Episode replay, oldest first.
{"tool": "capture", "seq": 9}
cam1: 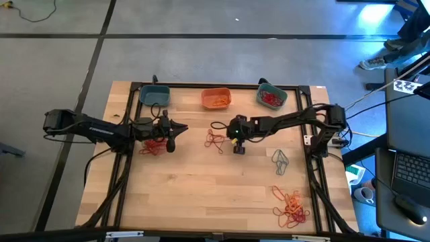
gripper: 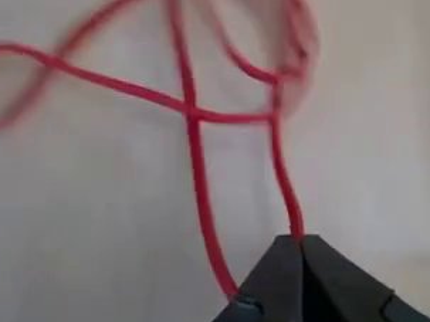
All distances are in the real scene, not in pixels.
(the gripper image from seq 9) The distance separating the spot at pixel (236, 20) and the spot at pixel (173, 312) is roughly 9 centimetres.
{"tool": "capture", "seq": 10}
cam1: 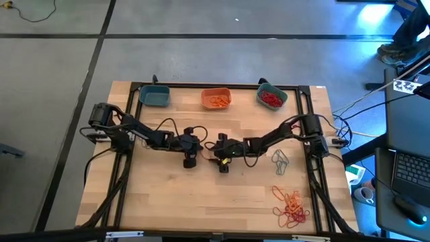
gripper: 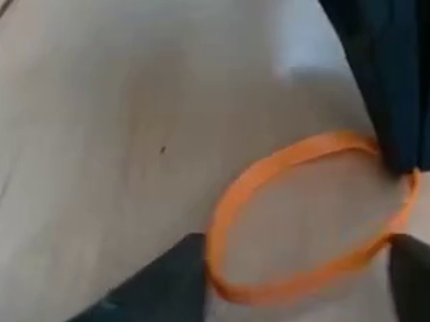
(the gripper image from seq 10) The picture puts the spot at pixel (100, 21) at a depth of 16 centimetres.
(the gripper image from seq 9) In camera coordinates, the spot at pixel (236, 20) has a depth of 15 centimetres.
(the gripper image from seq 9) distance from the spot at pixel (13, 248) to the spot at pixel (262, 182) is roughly 7 centimetres
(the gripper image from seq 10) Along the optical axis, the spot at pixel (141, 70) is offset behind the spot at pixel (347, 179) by 2 centimetres.
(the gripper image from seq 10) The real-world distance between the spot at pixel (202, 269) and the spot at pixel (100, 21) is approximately 10 centimetres.
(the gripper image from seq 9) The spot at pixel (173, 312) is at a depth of 13 centimetres.
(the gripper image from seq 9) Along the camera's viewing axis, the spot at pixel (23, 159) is 14 centimetres out.
